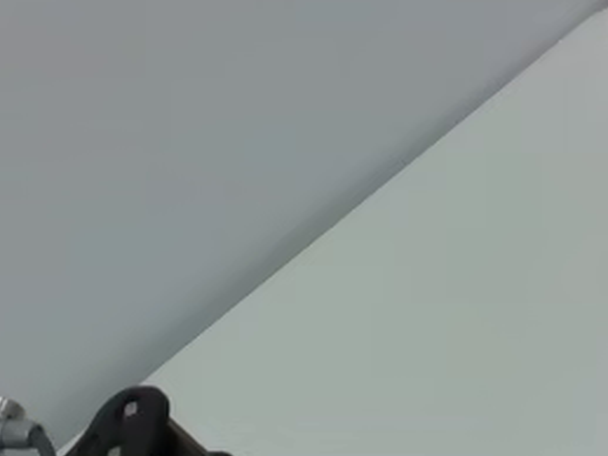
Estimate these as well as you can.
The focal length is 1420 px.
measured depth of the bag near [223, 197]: not in frame
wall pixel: [64, 38]
